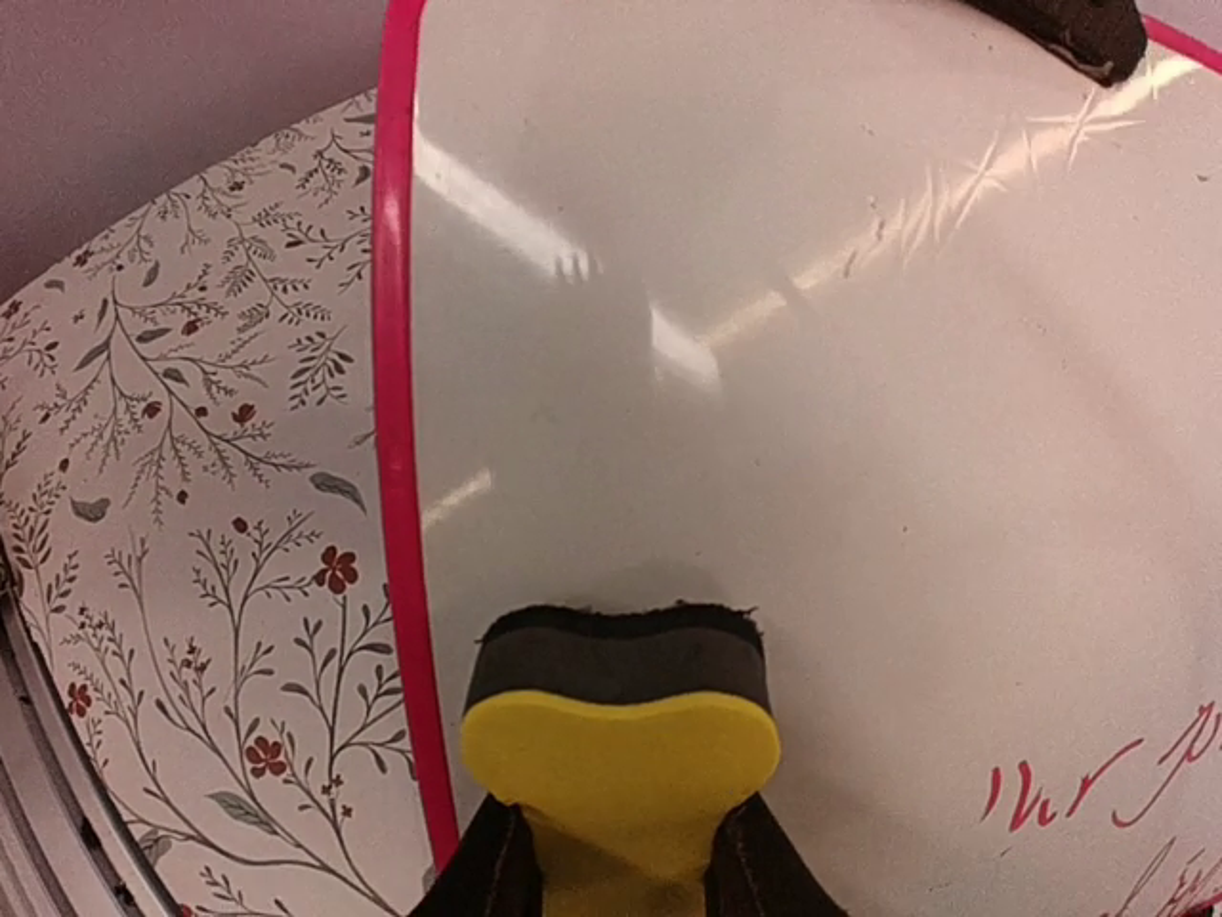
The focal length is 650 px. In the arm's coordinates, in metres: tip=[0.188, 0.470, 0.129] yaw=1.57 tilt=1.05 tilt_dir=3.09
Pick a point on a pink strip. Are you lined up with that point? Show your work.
Pink strip: at (401, 42)
Going straight down, the gripper lands at: (622, 789)
Gap right in the picture ≈ -0.035 m
Gap up in the picture ≈ 0.086 m
Picture right, in the arm's axes = (cos(yaw), sin(yaw)) = (cos(1.57), sin(1.57)) = (0.001, 1.000)
Picture up, in the arm's axes = (-sin(yaw), cos(yaw)) = (-1.000, 0.001)
Move = gap right * picture right + gap up * picture up = -0.035 * (0.001, 1.000) + 0.086 * (-1.000, 0.001) = (-0.086, -0.035) m
Target = tip + move = (0.188, 0.470) + (-0.086, -0.035) = (0.102, 0.435) m
Length of the move = sqrt((-0.086)^2 + (-0.035)^2) = 0.093 m
Lined up (within 0.02 m)? 0.093 >= 0.02, so no
